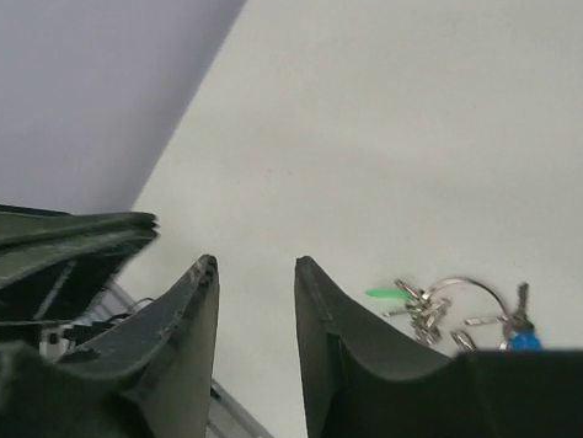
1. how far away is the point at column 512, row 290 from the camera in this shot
Maybe 0.432 metres.
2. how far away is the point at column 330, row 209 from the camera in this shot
Maybe 0.575 metres.
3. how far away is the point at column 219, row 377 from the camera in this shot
Maybe 0.582 metres.
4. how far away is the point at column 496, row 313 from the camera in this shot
Maybe 0.433 metres.
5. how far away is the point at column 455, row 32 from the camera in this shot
Maybe 0.561 metres.
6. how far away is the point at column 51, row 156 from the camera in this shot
Maybe 0.754 metres.
